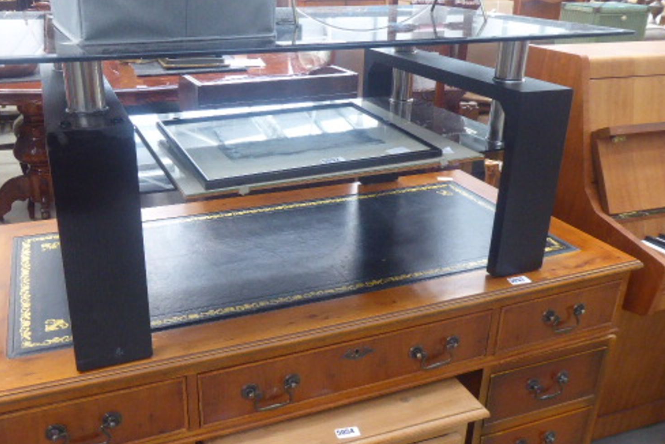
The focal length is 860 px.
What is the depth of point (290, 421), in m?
1.465
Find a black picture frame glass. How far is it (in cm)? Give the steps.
Pixel: (289, 143)
Edges: (171, 146), (435, 146)
Size in the image = 435 - 171 = 264 px
Actual size ≈ 46.2 cm
Depth = focal length * actual size / size in the image = 860 * 46.2 / 264 = 150.5 cm
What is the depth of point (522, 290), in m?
1.518
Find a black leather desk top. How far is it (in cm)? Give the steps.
Pixel: (270, 256)
Edges: (13, 300), (566, 243)
Size in the image = sqrt((566 - 13)^2 + (300 - 243)^2) = 556 px
Actual size ≈ 103.0 cm
Depth = focal length * actual size / size in the image = 860 * 103.0 / 556 = 159.3 cm
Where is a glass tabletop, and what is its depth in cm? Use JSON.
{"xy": [293, 36], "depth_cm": 134.8}
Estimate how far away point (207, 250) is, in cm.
160.1
